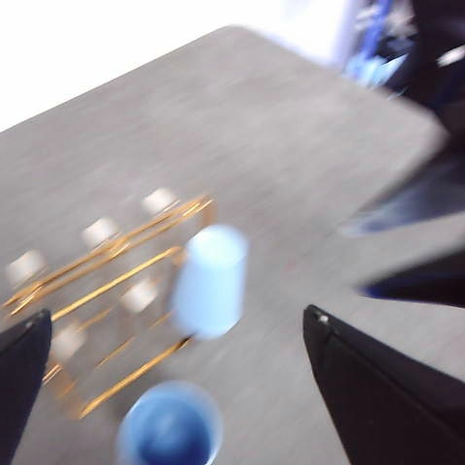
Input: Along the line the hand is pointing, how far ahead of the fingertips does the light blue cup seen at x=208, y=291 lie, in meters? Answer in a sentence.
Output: In the pointing direction, the distance still to close between the jaws and the light blue cup seen at x=208, y=291 is 0.301 meters.
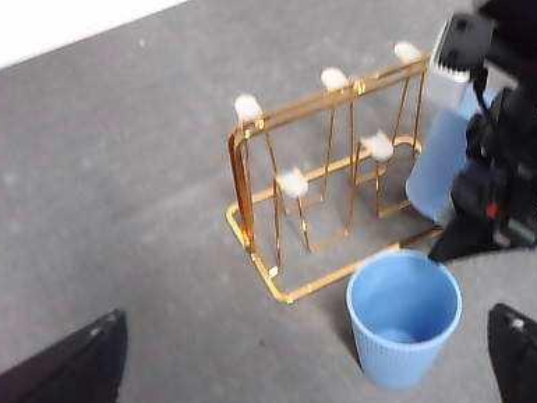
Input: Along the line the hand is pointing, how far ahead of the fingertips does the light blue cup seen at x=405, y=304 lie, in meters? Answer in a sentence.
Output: In the pointing direction, the distance still to close between the jaws and the light blue cup seen at x=405, y=304 is 0.344 meters.
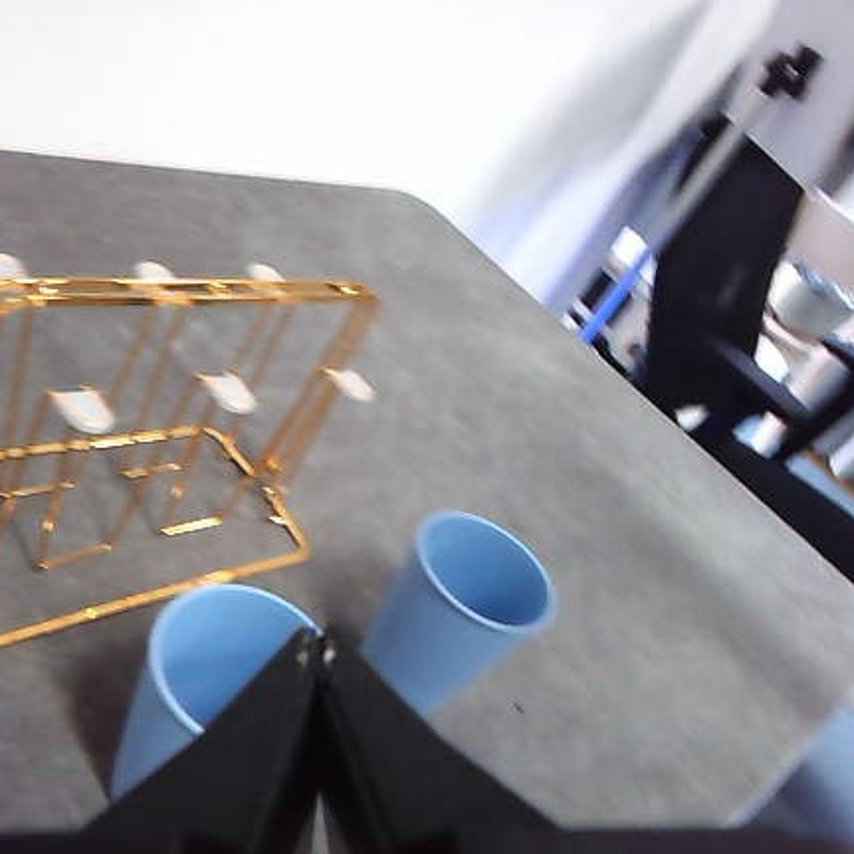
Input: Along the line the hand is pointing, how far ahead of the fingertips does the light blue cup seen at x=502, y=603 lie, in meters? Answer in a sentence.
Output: In the pointing direction, the distance still to close between the jaws and the light blue cup seen at x=502, y=603 is 0.325 meters.
